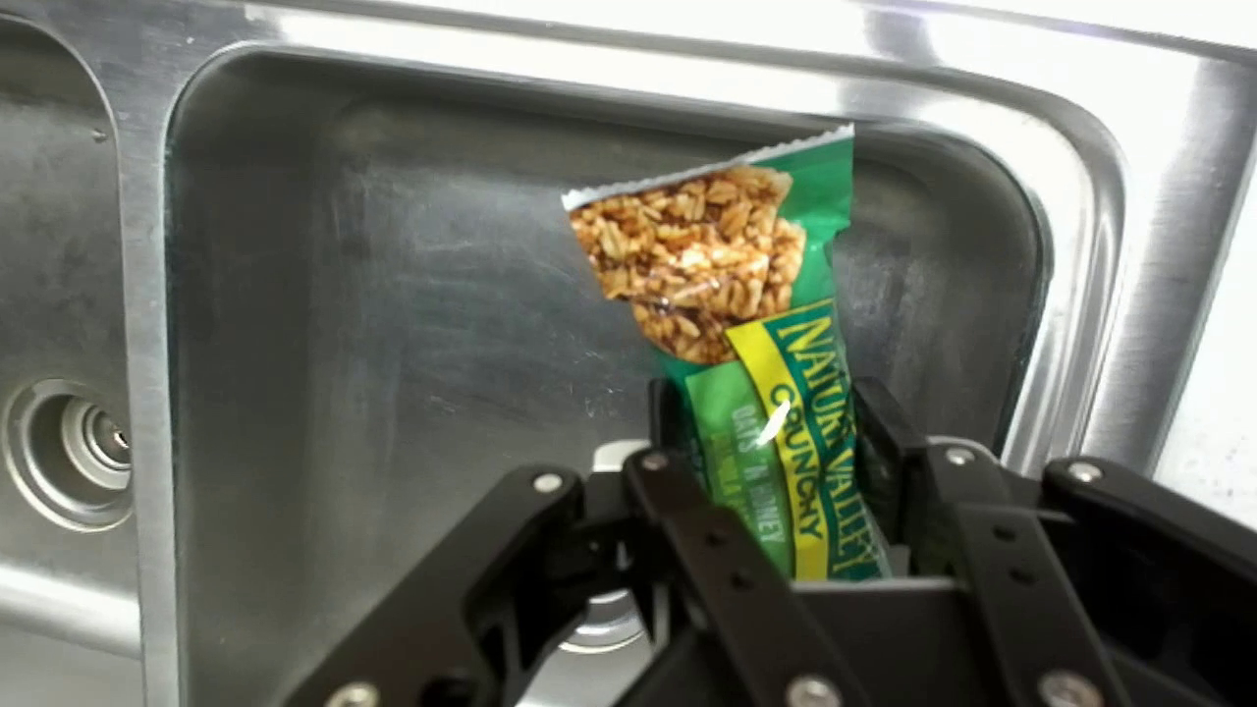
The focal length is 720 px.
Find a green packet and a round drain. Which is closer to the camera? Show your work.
Green packet: pixel (704, 239), depth ≈ 15.0 cm
Round drain: pixel (63, 438), depth ≈ 53.3 cm
Depths: 15.0 < 53.3
Closer: green packet
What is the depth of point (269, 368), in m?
0.396
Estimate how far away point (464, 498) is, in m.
0.466
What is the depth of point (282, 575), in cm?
44.9
